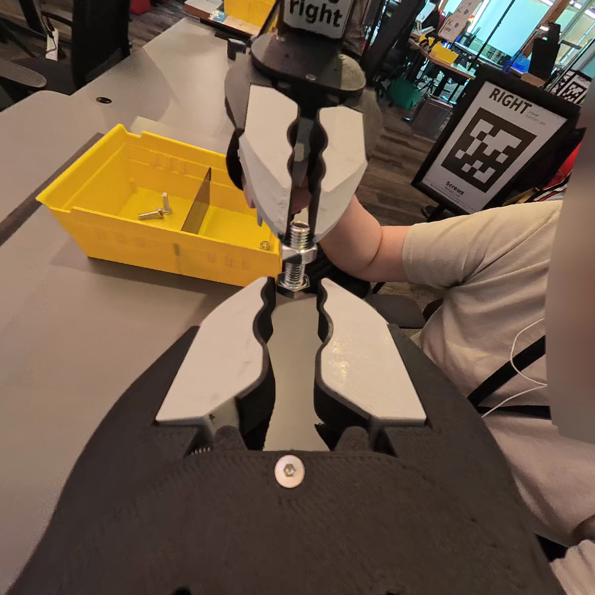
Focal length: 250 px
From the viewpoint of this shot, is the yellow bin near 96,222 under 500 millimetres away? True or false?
True.
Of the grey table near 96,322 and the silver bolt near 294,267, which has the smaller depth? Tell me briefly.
The silver bolt, it seems.
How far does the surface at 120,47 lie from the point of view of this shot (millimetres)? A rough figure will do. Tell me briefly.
Close to 992 millimetres.
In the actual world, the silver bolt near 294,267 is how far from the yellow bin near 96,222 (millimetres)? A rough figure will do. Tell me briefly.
Somewhere around 312 millimetres.
